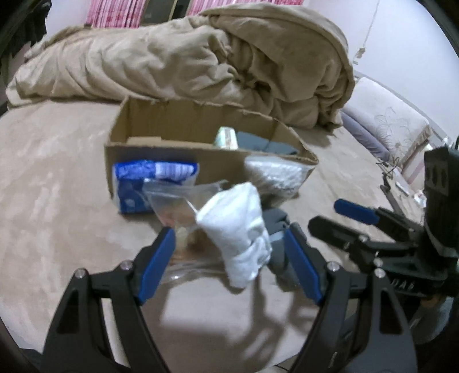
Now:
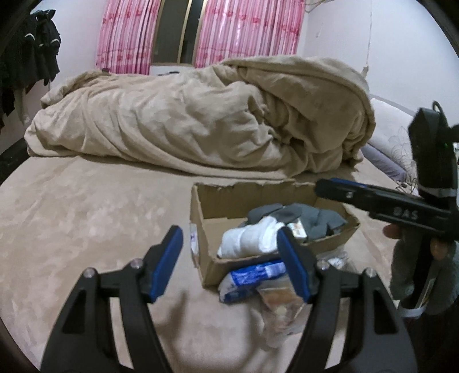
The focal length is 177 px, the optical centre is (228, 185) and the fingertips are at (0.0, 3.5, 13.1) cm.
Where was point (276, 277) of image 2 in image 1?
[171, 181]
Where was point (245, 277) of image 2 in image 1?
[128, 170]
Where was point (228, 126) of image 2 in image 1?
[184, 59]
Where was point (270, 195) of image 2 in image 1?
[210, 119]
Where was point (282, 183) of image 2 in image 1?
[224, 107]
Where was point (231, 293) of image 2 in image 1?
[125, 200]
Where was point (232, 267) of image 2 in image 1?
[120, 157]
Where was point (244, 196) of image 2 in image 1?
[181, 117]
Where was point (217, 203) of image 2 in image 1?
[151, 121]
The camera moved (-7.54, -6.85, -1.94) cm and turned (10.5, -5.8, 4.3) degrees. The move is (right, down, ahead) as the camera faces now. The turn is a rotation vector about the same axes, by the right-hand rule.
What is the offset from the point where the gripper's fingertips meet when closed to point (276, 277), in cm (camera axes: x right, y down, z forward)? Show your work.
Match in image 1: (171, 181)
Lens distortion: too large to triangulate
Depth by eye ≈ 15.5 cm
Right of the camera ≈ 4.8 cm
Down from the camera ≈ 9.2 cm
From the fingertips = (right, down, depth) − fingertips = (4.8, 9.2, 15.5) − (0.0, 3.5, 13.1) = (4.8, 5.7, 2.4) cm
Between the fingers? no
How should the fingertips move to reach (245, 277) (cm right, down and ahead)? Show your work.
Match in image 1: (128, 170)
Lens distortion: too large to triangulate
Depth by eye ≈ 14.6 cm
Right of the camera ≈ 1.6 cm
Down from the camera ≈ 8.4 cm
From the fingertips = (right, down, depth) − fingertips = (1.6, 8.4, 14.6) − (0.0, 3.5, 13.1) = (1.6, 4.9, 1.5) cm
Between the fingers? no
